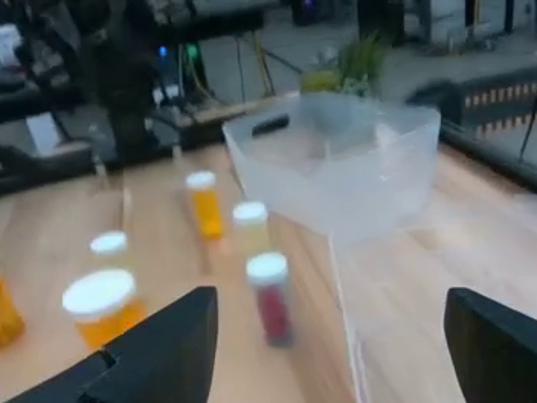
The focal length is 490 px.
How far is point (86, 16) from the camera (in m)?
0.489
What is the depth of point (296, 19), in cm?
512.1
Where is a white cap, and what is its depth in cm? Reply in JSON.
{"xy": [99, 293], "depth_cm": 30.7}
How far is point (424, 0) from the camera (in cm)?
469.9
